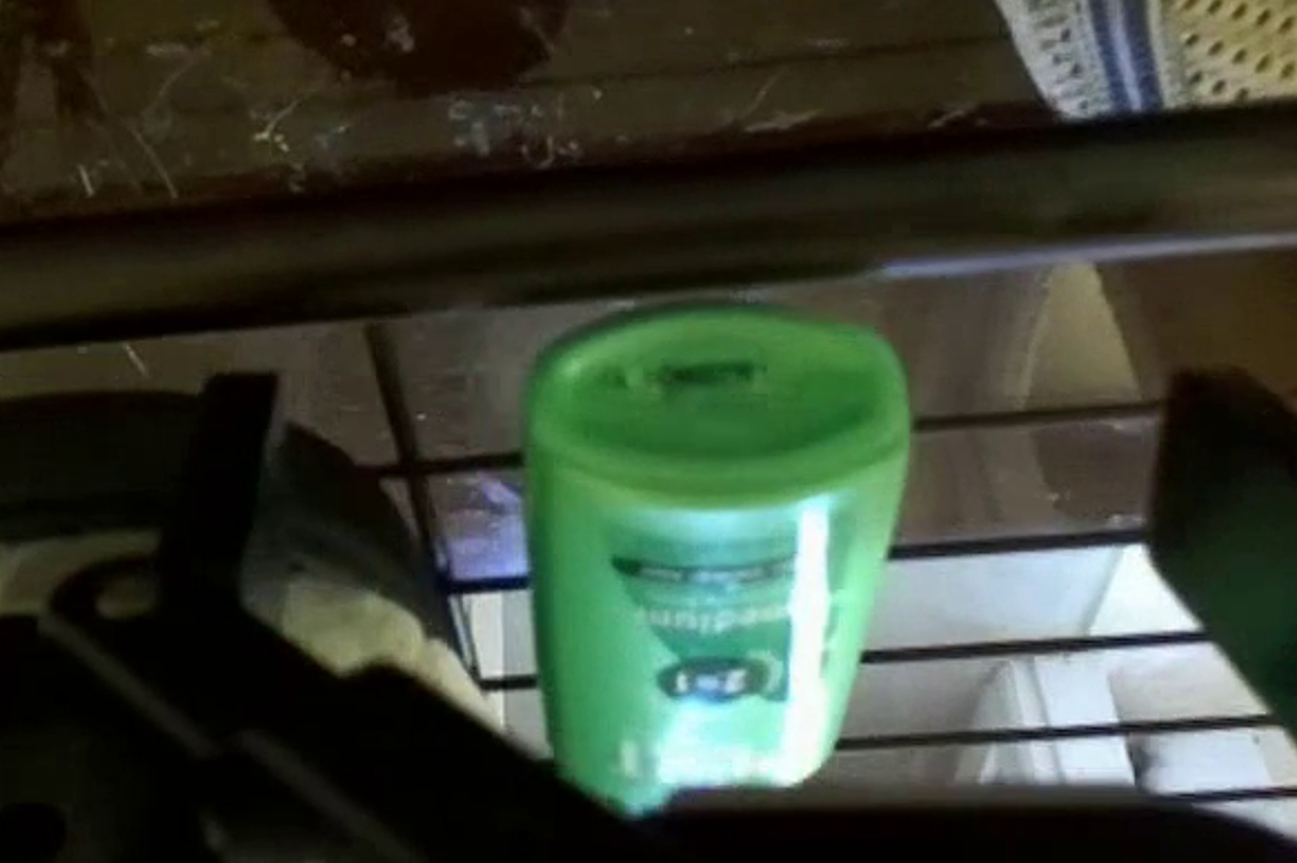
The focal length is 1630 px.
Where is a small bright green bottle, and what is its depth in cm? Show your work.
Location: (715, 570)
Endpoints: (530, 558), (886, 558)
Apparent span = 886 - 530 = 356 px
Real span ~ 4.2 cm
Depth = focal length * real span / apparent span = 1630 * 4.2 / 356 = 19.2 cm
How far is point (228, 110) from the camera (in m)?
0.364
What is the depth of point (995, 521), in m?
0.494
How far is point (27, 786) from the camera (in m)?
0.113
